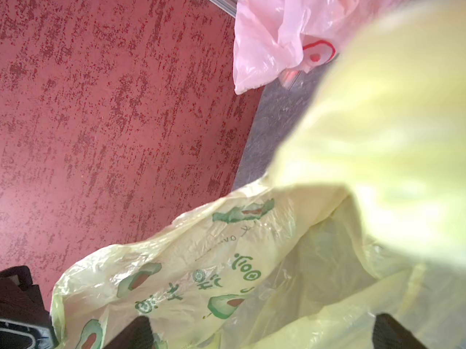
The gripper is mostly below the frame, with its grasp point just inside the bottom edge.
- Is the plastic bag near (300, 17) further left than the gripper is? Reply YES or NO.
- NO
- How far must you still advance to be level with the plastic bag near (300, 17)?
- approx. 26.5 cm
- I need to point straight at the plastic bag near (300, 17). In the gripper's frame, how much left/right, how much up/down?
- right 4.4 cm, up 12.8 cm
